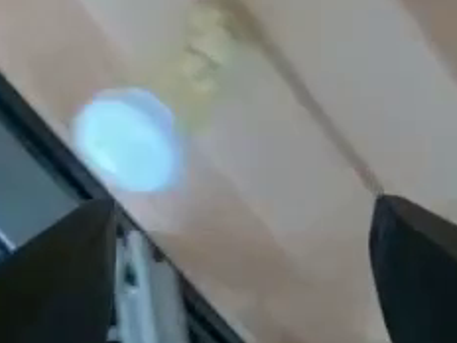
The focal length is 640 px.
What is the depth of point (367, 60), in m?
0.178
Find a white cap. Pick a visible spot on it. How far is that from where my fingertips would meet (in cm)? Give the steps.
Where the fingertips would meet: at (250, 225), depth ≈ 10.9 cm
White cap: at (129, 144), depth ≈ 14.5 cm
Ahead = object depth - fingertip depth = 14.5 - 10.9 = 3.6 cm
Right of the fingertips ≈ -2.4 cm
Down from the fingertips ≈ -1.2 cm
Distance = √(ahead² + right² + down²) = √(3.6² + (-2.4)² + (-1.2)²) = 4.5 cm
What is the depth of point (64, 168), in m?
0.259
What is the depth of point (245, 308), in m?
0.262
